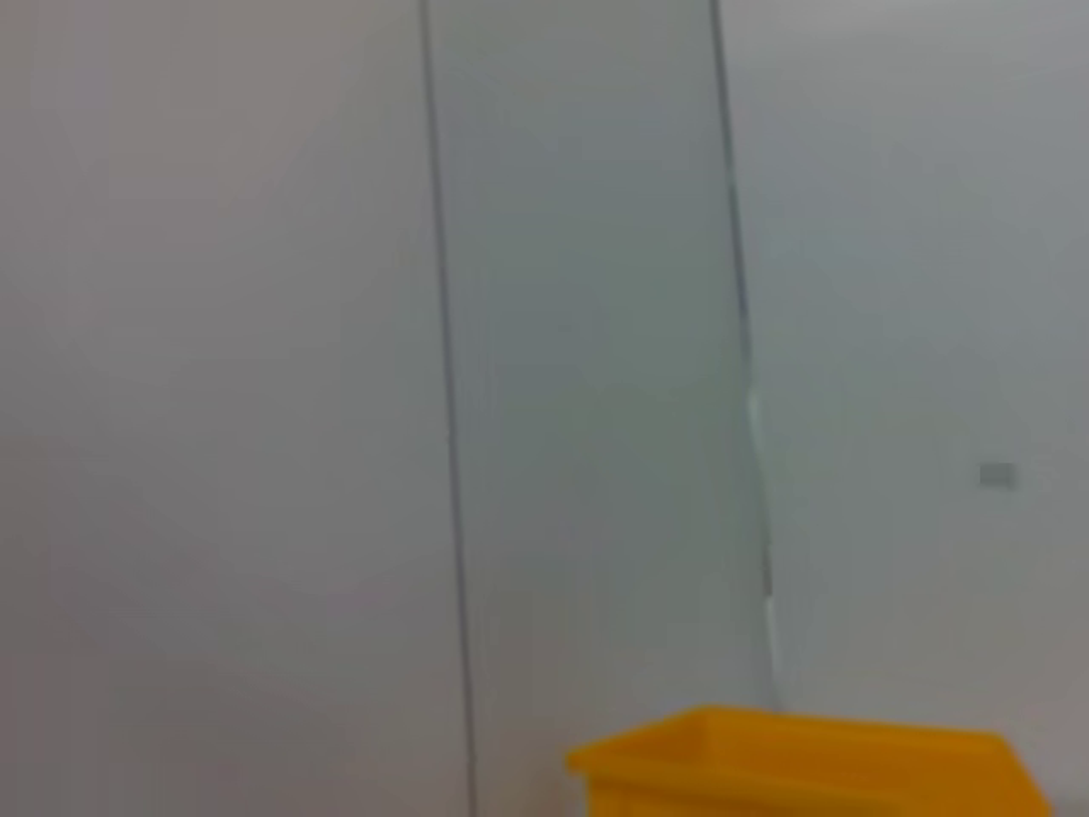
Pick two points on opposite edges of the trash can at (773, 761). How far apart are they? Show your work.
Real size ≈ 22.8 cm
Endpoints: (567, 761), (1020, 761)
Size in the image = 1020 − 567 = 453 px
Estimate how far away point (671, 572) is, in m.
0.792
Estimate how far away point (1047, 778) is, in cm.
79.3
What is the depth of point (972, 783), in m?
0.536
